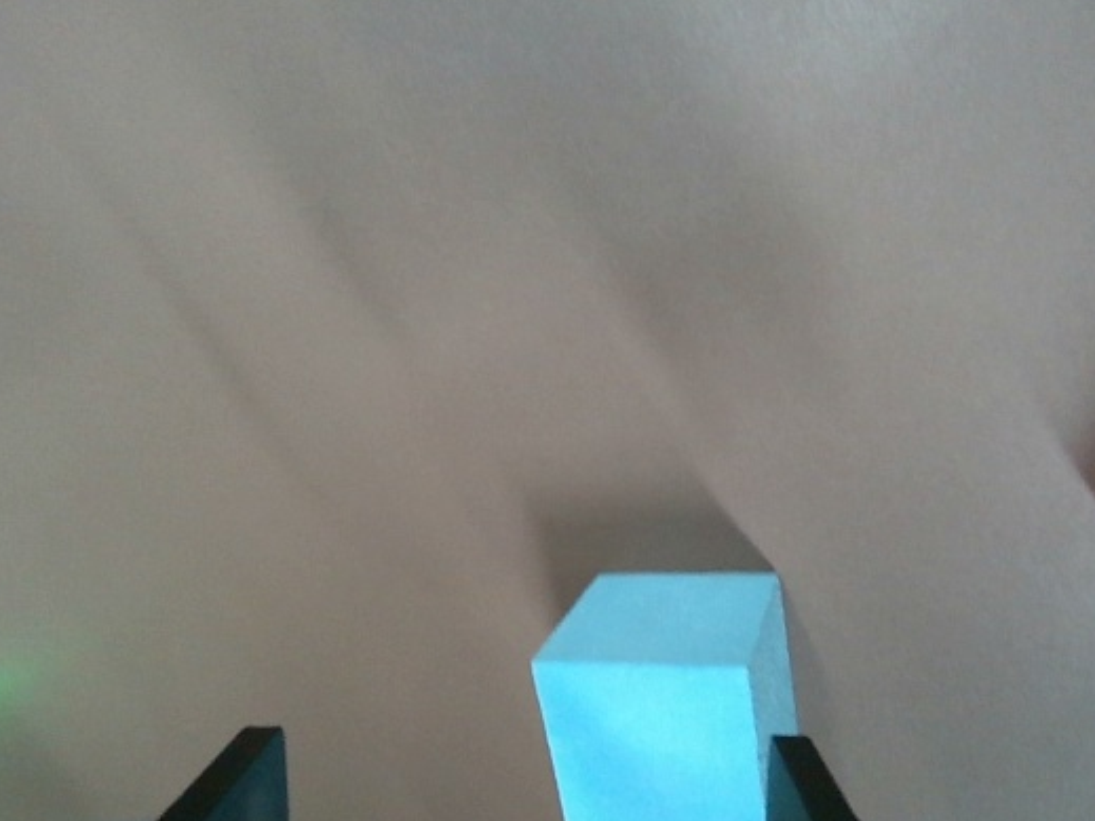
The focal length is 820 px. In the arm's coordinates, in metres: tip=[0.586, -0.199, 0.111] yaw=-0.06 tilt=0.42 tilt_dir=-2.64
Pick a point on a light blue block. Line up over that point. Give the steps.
Light blue block: pixel (665, 691)
Going straight down, the gripper lands at: (672, 555)
Gap right in the picture ≈ 0.013 m
Gap up in the picture ≈ -0.013 m
Picture right, in the arm's axes = (cos(yaw), sin(yaw)) = (cos(-0.06), sin(-0.06)) = (0.998, -0.060)
Picture up, in the arm's axes = (-sin(yaw), cos(yaw)) = (0.060, 0.998)
Move = gap right × picture right + gap up × picture up = 0.013 × (0.998, -0.060) + (-0.013) × (0.060, 0.998) = (0.012, -0.014) m
New position = tip + move = (0.586, -0.199) + (0.012, -0.014) = (0.598, -0.213) m
Length of the move = √(0.012² + (-0.014)²) = 0.018 m
Lined up already (within 0.02 m)? 0.018 < 0.02, so yes
